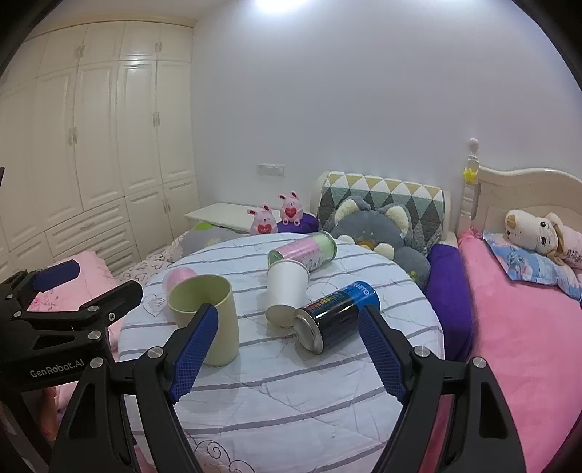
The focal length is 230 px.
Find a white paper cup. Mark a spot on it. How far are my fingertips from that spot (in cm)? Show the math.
Where the fingertips would meet: at (289, 310), depth ≈ 12.9 cm
White paper cup: at (287, 276), depth ≈ 33.0 cm
Ahead = object depth − fingertip depth = 33.0 − 12.9 = 20.1 cm
Right of the fingertips ≈ -0.1 cm
Down from the fingertips ≈ 0.5 cm
Distance = √(ahead² + right² + down²) = √(20.1² + (-0.1)² + 0.5²) = 20.1 cm
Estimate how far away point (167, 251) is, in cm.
146.9
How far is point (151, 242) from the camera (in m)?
1.752
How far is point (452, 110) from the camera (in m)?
0.729
